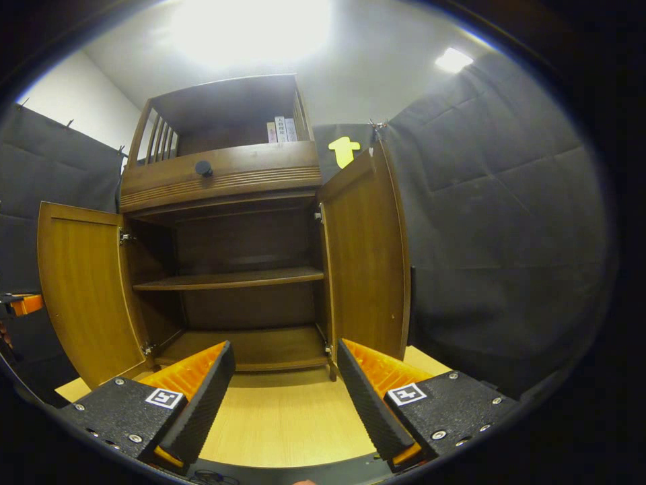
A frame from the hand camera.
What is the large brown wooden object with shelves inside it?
It is a wooden cabinet.
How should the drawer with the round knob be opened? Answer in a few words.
Grip the knob, pull straight out.
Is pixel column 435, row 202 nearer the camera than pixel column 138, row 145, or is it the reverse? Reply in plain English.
That's pixel column 138, row 145.
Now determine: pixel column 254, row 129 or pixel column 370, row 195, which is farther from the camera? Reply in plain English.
That's pixel column 254, row 129.
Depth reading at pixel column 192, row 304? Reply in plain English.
Somewhere near 70.0 centimeters.
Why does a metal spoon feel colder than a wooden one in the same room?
Metal conducts heat away from your hand faster than wood does.
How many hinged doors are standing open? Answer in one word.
Two
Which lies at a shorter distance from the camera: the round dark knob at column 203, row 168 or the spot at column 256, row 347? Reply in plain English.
Pretty sure it's the round dark knob.
